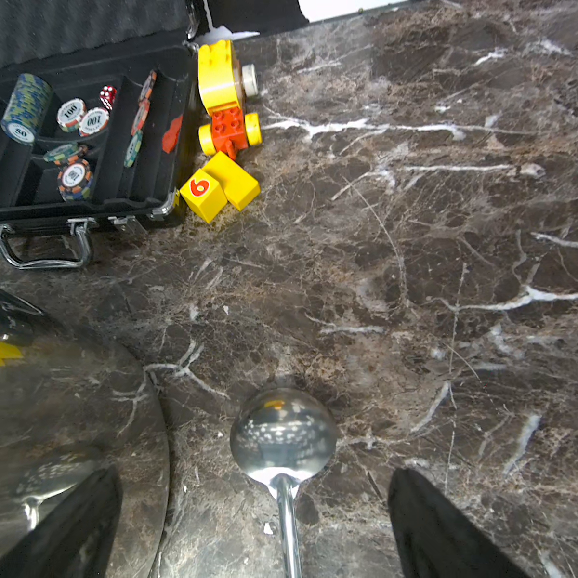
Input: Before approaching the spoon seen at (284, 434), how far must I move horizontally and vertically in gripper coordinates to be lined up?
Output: It's 21 millimetres to the right and 78 millimetres down in the gripper's frame.
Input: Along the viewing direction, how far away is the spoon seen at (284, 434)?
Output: Close to 207 millimetres.
